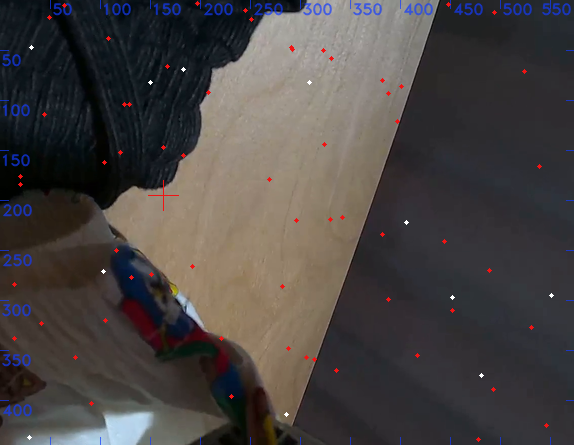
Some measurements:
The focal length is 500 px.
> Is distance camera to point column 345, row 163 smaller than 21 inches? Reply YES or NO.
YES
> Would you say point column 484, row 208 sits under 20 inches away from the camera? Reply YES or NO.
NO
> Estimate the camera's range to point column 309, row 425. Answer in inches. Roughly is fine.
46
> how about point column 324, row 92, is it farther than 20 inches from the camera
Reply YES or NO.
NO
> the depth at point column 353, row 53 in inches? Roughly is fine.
9
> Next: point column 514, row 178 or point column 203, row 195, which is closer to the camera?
point column 203, row 195
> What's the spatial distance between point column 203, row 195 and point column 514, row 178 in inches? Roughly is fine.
26
